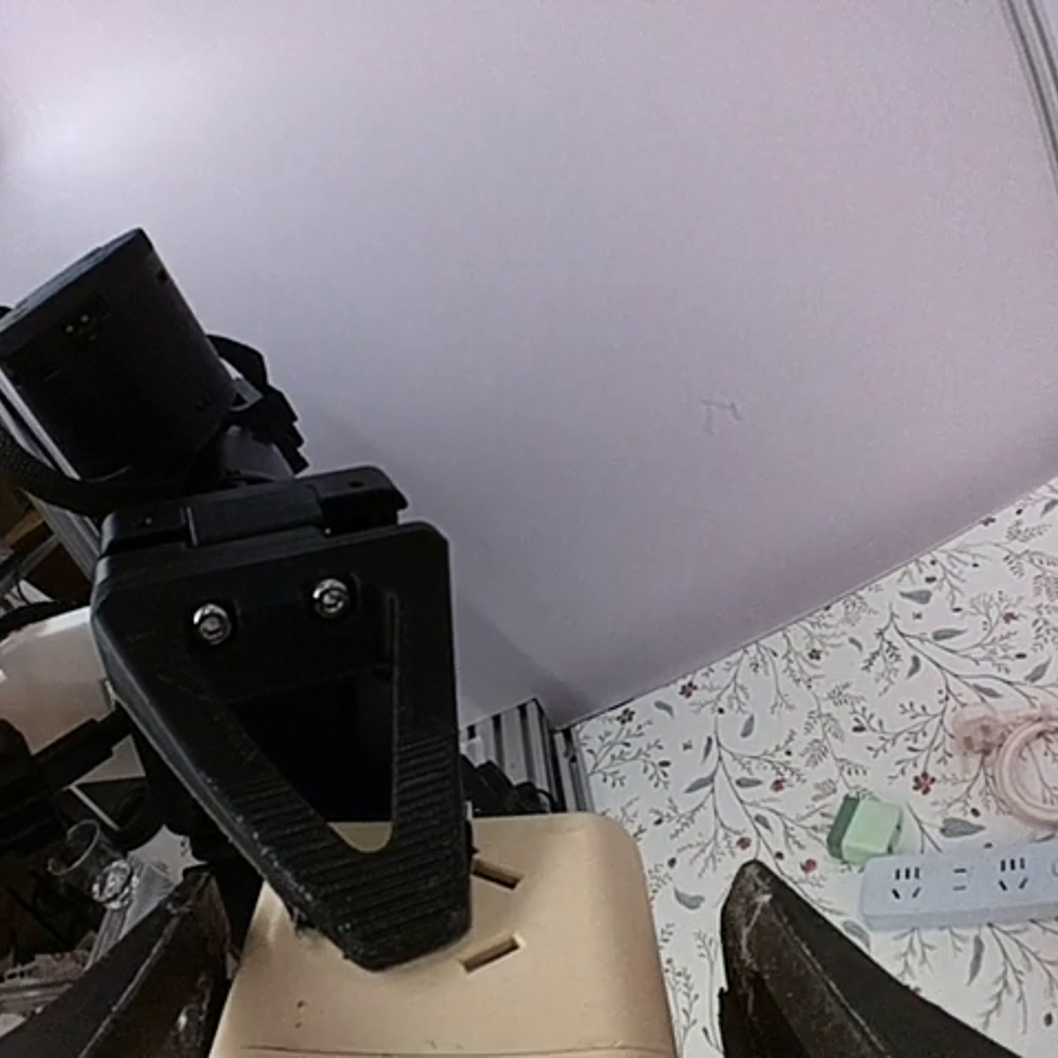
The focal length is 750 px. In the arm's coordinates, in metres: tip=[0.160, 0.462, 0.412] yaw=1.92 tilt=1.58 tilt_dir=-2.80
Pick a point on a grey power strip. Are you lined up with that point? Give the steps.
Grey power strip: pixel (1045, 880)
Going straight down, the gripper lands at: (472, 912)
Offset right in the picture ≈ 0.193 m
Offset up in the picture ≈ 0.138 m
Picture right, in the arm's axes = (cos(yaw), sin(yaw)) = (cos(1.92), sin(1.92)) = (-0.342, 0.940)
Picture up, in the arm's axes = (-sin(yaw), cos(yaw)) = (-0.940, -0.342)
Move = offset right * picture right + offset up * picture up = 0.193 * (-0.342, 0.940) + 0.138 * (-0.940, -0.342) = (-0.196, 0.134) m
New position = tip + move = (0.160, 0.462) + (-0.196, 0.134) = (-0.036, 0.596) m
Length of the move = sqrt((-0.196)^2 + 0.134^2) = 0.237 m
Lined up (within 0.02 m)? 0.237 >= 0.02, so no
